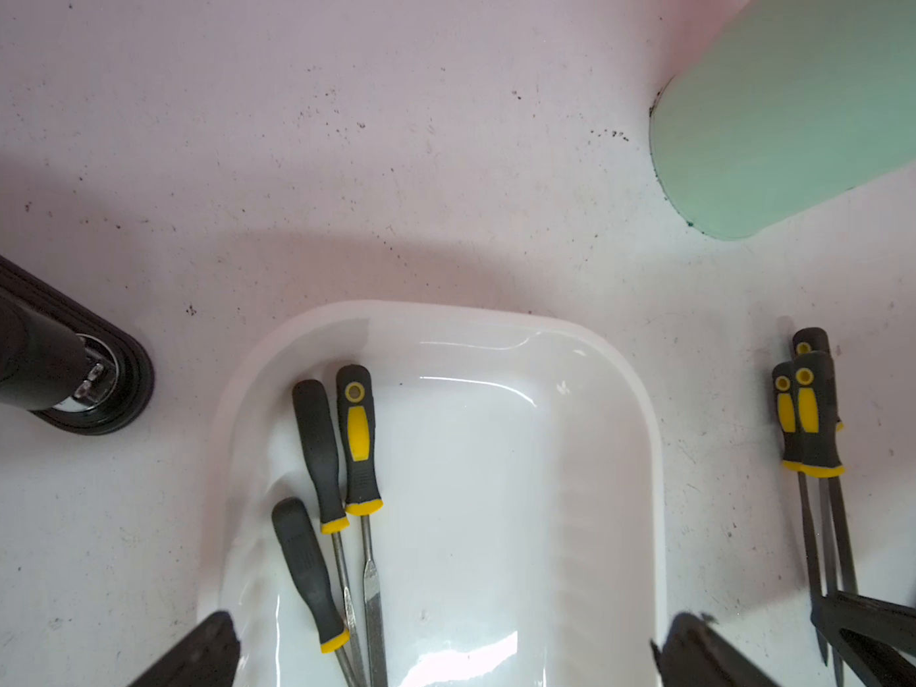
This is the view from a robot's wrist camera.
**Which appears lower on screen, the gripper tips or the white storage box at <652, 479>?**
In the picture, the gripper tips appear lower than the white storage box at <652, 479>.

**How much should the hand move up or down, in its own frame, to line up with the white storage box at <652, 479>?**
Shift 0.024 m down.

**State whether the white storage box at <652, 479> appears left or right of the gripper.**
Confirmed: right.

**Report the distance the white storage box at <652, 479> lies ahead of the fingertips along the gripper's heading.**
About 0.082 m along the axis.

